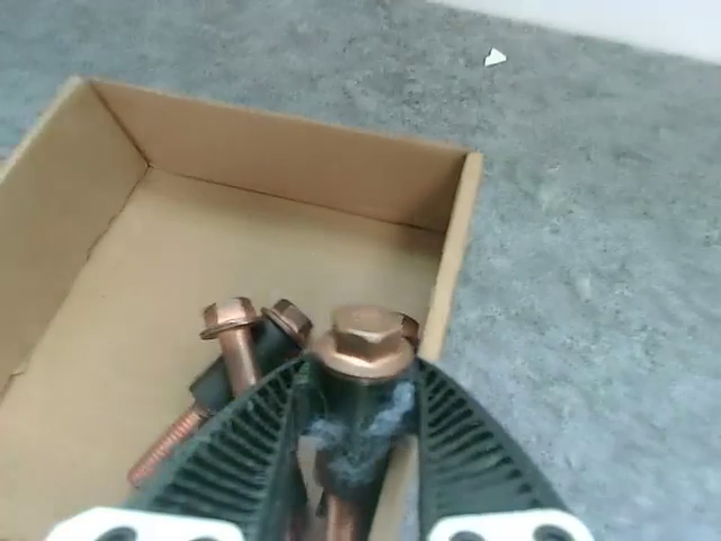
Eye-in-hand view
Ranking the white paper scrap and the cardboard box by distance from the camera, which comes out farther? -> the white paper scrap
